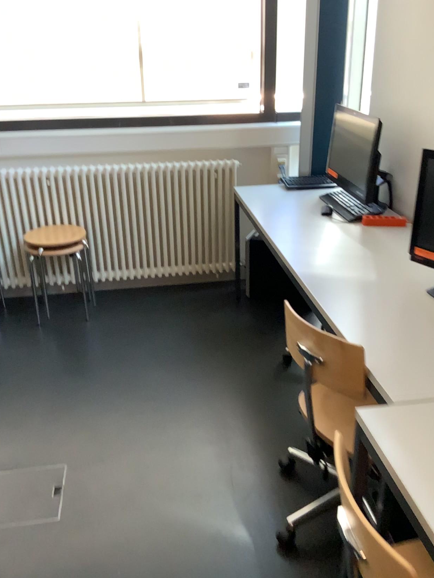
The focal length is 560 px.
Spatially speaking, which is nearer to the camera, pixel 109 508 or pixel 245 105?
pixel 109 508

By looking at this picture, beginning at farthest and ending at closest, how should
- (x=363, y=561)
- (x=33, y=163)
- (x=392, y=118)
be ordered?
1. (x=33, y=163)
2. (x=392, y=118)
3. (x=363, y=561)

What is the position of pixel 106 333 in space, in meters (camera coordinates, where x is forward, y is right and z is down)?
(3.19, -0.62, 0.25)

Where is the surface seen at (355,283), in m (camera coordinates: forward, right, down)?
(2.00, 0.50, -0.02)

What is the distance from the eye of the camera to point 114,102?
11.4ft

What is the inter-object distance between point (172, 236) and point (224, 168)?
559mm

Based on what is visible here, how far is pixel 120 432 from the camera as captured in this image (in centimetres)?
239

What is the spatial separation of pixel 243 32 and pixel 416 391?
279cm

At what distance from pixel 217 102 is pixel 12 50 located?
1.26 metres

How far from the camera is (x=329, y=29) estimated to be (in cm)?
307

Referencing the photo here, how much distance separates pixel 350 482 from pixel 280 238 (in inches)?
48.9

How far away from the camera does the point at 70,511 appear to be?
2.01 m

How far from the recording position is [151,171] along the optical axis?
3430 mm

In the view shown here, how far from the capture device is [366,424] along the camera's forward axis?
1.27m

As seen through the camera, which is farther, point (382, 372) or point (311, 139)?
point (311, 139)

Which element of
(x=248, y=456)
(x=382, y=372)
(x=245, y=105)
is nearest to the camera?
(x=382, y=372)

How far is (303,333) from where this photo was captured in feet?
5.40

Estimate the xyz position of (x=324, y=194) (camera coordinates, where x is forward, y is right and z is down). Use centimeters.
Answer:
(301, 58, -51)

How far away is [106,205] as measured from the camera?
138 inches

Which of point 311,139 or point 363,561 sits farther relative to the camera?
point 311,139

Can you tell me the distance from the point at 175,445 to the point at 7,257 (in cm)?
187

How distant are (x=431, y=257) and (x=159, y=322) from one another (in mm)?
1790

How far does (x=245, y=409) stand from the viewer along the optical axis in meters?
2.52
